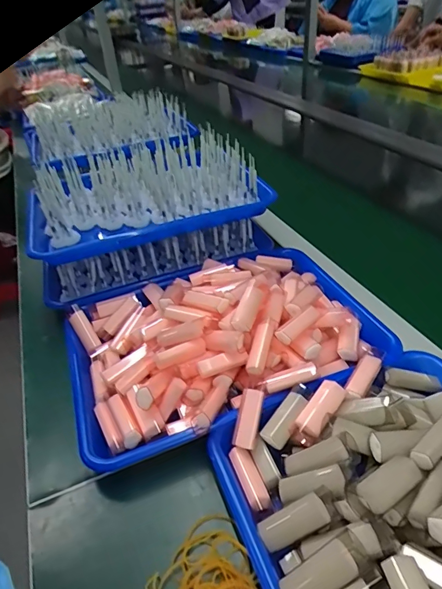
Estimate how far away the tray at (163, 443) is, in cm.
48.2
